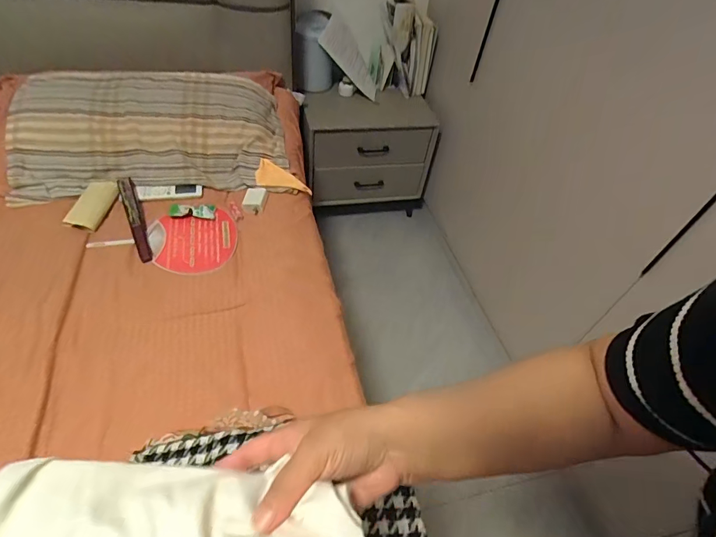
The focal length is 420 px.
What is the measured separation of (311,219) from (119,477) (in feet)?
2.874

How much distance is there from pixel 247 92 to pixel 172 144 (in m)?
0.323

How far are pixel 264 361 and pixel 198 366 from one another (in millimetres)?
124

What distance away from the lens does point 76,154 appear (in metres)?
1.098

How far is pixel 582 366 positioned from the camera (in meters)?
0.346

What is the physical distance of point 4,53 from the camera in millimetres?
1622

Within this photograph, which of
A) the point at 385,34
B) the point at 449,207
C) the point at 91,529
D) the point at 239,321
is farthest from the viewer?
the point at 385,34

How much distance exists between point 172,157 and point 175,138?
5.5 cm

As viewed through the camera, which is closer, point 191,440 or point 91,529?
point 91,529

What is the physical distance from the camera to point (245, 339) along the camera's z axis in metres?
0.849

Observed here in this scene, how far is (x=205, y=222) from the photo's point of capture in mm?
1056

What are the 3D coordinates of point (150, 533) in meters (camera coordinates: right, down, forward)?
(-0.123, 0.158, 0.250)

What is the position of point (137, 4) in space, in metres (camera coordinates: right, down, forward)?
(-0.742, -0.890, 1.415)

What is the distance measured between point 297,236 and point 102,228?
467 mm

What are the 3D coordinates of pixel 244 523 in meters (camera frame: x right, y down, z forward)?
(-0.073, 0.163, 0.269)

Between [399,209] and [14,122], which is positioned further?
[399,209]

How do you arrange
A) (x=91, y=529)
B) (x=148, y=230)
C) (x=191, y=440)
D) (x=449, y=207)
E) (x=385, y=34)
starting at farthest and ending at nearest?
(x=385, y=34) > (x=449, y=207) > (x=148, y=230) > (x=191, y=440) > (x=91, y=529)

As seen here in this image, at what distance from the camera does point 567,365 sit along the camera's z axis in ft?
1.146

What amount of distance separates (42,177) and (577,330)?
1759 millimetres

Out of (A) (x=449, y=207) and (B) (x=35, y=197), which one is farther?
(A) (x=449, y=207)

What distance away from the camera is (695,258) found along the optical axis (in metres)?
0.762

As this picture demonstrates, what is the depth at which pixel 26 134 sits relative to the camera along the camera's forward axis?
3.567 ft

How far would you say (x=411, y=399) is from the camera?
322mm
